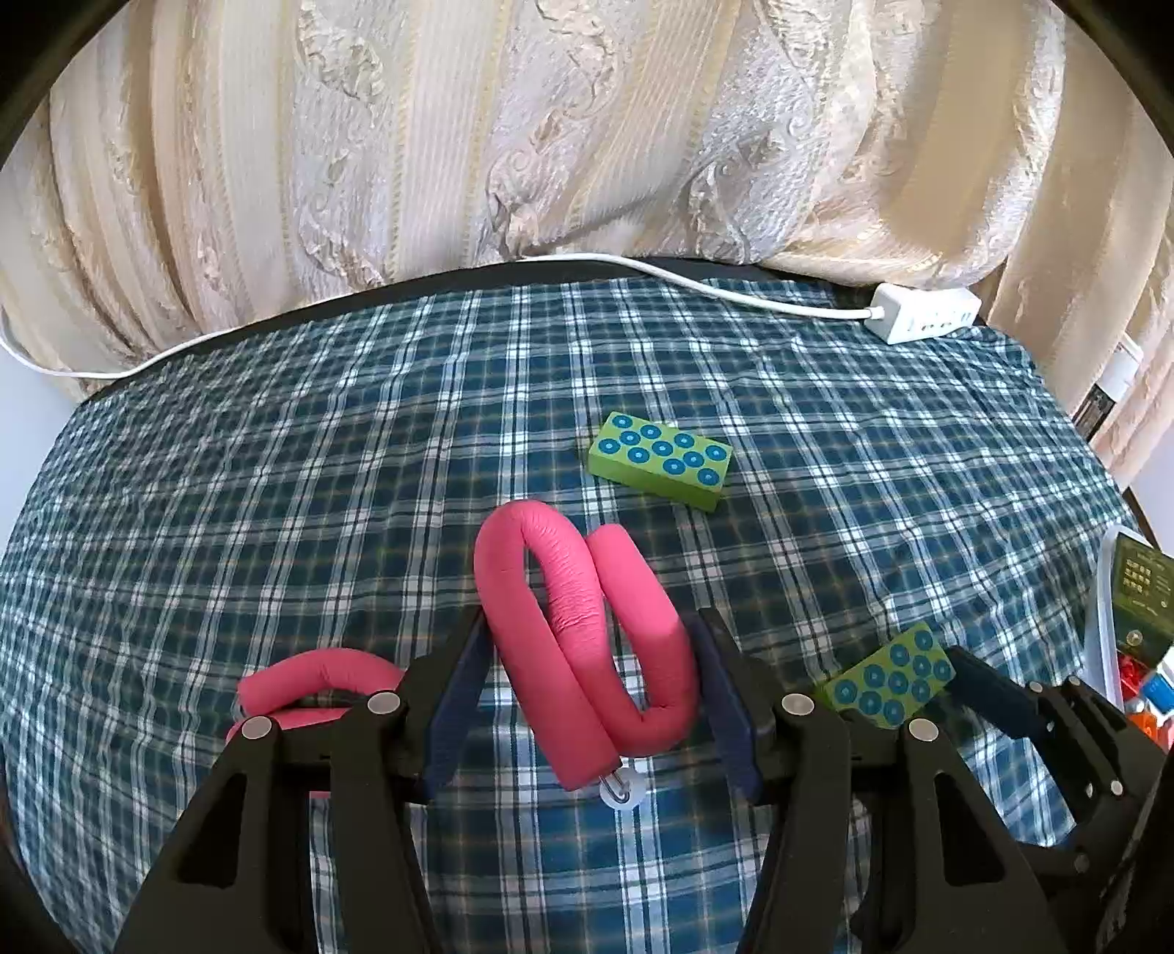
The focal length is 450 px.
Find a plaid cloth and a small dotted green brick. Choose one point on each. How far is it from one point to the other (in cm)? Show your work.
Plaid cloth: pixel (275, 494), depth ≈ 19.9 cm
Small dotted green brick: pixel (633, 452), depth ≈ 19.5 cm
Difference in the image plane ≈ 18.7 cm
Depth difference = 19.9 - 19.5 = 0.4 cm
Total distance = √(difference in the image plane² + depth difference²) = √(18.7² + 0.4²) = 18.7 cm
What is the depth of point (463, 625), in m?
0.104
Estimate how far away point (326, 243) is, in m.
0.294
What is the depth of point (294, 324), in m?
0.318
